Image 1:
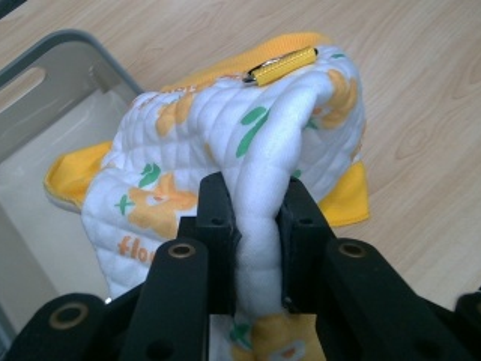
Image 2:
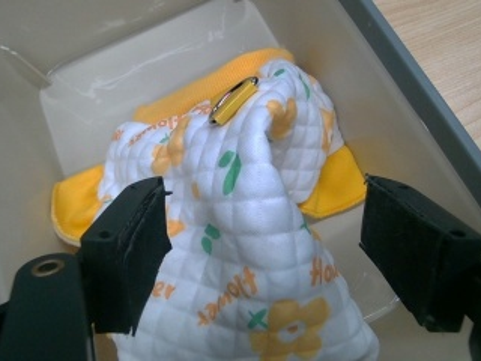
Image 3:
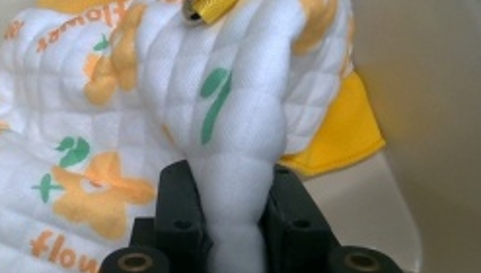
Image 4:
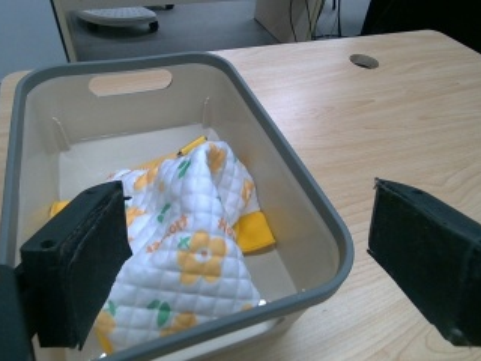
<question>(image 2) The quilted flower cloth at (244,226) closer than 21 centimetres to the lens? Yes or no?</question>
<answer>yes</answer>
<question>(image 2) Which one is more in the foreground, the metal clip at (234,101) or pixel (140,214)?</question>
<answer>pixel (140,214)</answer>
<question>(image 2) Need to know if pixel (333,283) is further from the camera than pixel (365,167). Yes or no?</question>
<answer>no</answer>
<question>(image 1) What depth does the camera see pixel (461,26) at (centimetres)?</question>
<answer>39.5</answer>
